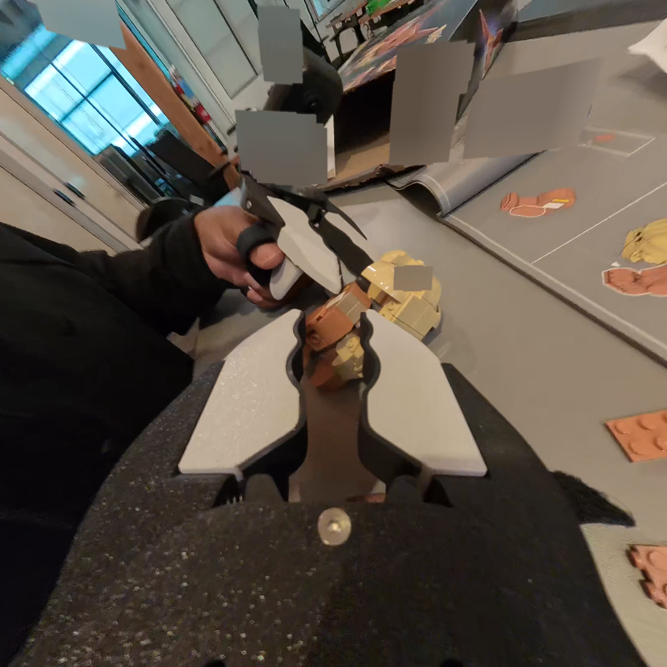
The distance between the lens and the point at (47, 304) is 8.9 inches.
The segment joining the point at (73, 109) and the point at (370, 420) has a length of 227.0 inches.
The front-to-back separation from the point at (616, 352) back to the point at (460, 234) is 3.8 inches.
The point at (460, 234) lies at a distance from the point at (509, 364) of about 4.9 inches.
